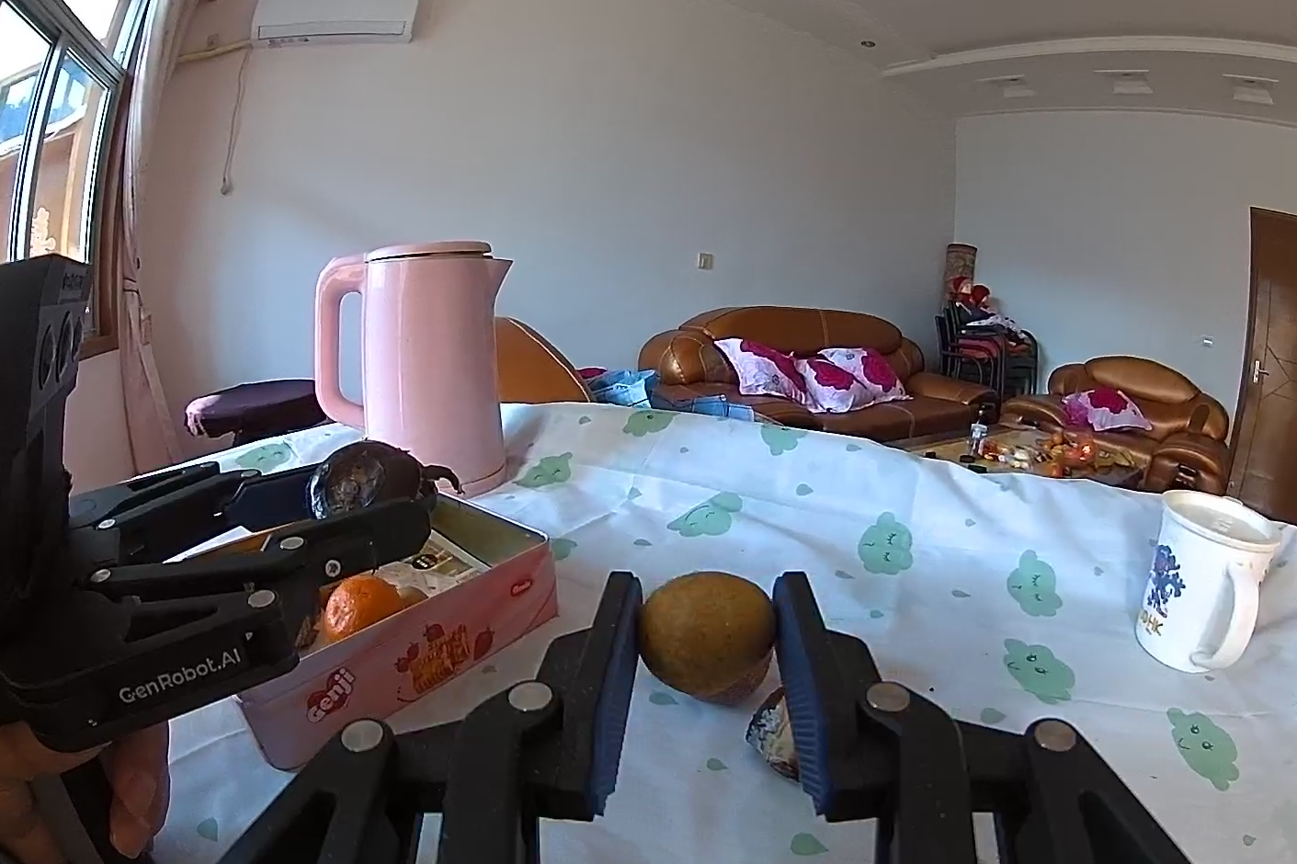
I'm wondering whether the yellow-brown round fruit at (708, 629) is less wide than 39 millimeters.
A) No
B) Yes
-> B)
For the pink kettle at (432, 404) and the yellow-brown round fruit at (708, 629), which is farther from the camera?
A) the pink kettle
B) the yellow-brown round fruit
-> A)
